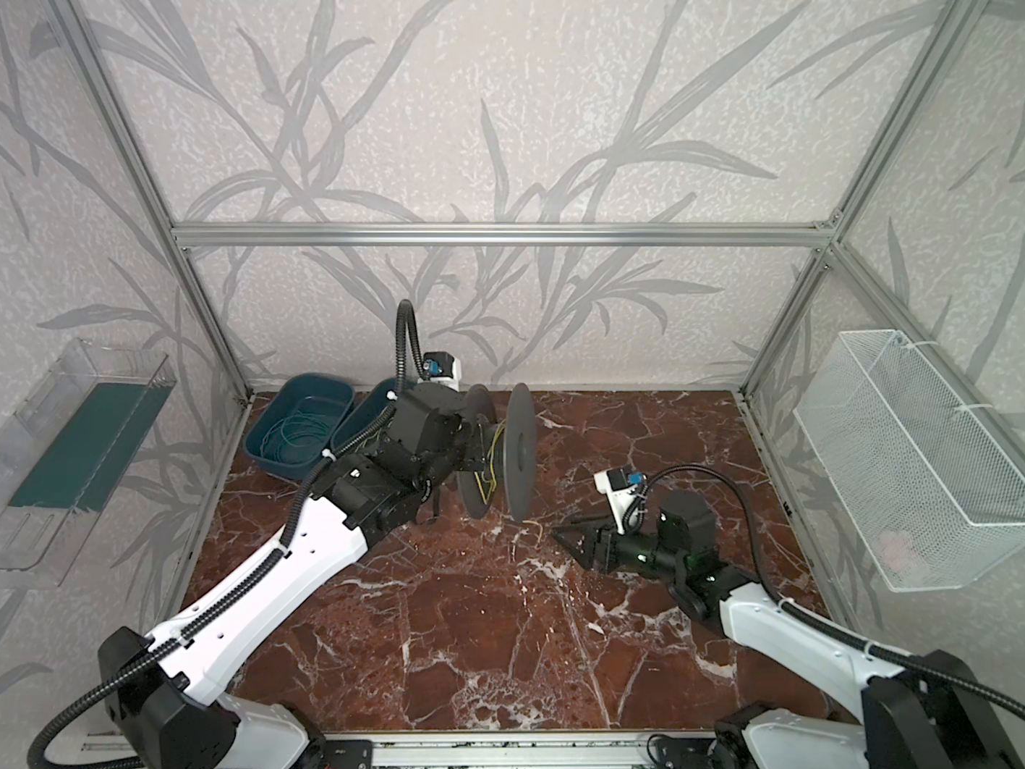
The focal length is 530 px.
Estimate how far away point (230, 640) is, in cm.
42.0
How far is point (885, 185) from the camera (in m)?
0.88
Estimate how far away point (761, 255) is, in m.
1.03
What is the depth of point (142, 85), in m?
0.80
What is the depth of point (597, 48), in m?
0.77
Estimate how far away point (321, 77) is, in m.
0.80
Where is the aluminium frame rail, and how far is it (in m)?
(830, 237), 0.962 m
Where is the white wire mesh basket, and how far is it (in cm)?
(934, 495), 64.0 cm
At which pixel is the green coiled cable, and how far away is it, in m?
(296, 436), 1.147 m
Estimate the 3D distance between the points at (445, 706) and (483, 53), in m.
0.97
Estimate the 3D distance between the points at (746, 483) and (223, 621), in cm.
99.7
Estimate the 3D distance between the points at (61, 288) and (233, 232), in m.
0.30
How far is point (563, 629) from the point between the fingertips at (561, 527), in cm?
18.9
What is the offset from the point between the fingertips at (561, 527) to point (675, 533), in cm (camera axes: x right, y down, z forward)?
11.8, -2.0, -15.6
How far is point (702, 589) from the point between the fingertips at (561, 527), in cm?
24.0
